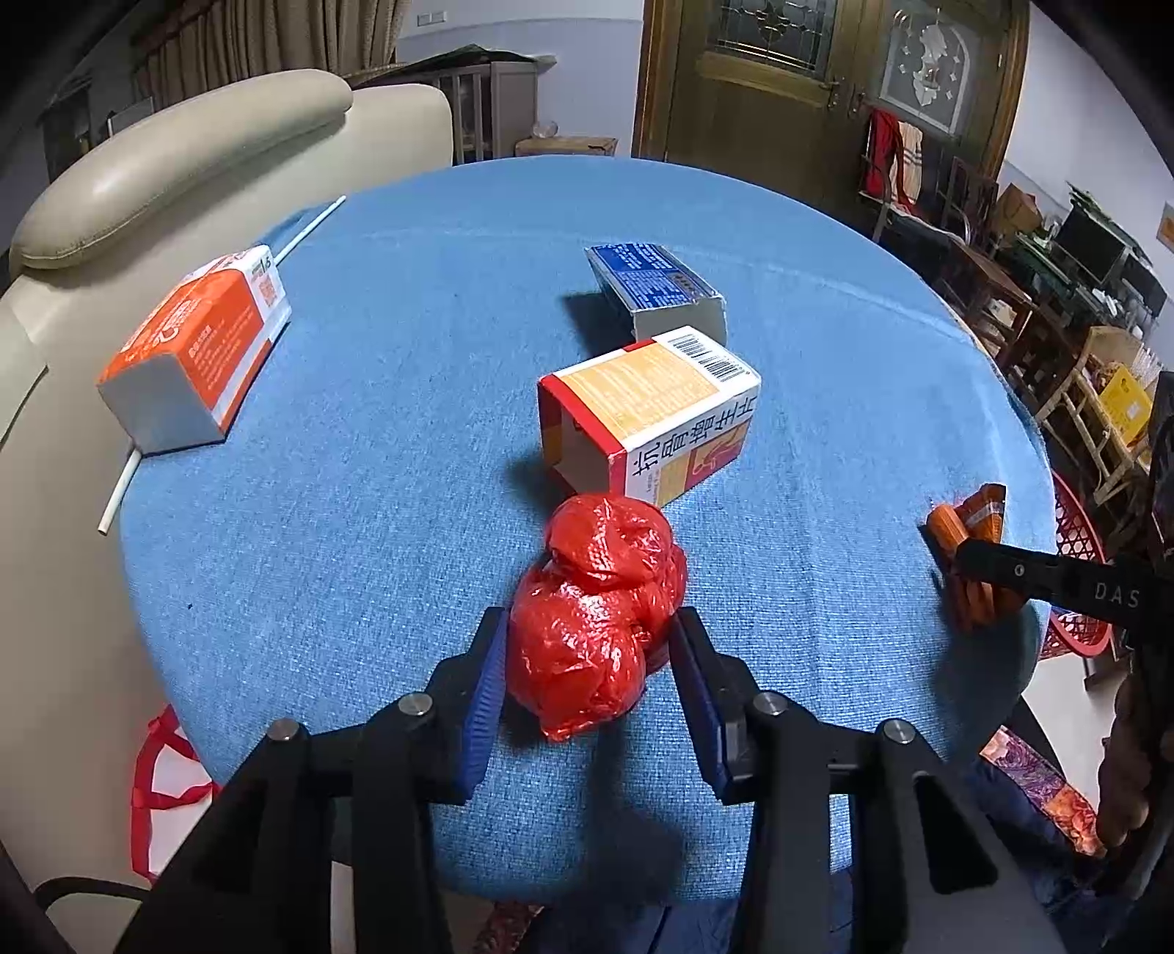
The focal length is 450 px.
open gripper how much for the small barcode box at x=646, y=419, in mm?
62 millimeters
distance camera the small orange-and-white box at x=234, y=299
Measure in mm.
182 millimeters
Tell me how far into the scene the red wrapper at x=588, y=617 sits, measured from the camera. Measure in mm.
108 millimeters
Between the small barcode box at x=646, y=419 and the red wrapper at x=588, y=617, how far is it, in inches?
2.8 inches
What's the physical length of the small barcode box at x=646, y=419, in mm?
91 millimeters
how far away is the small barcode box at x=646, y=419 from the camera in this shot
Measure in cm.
14.8 centimeters
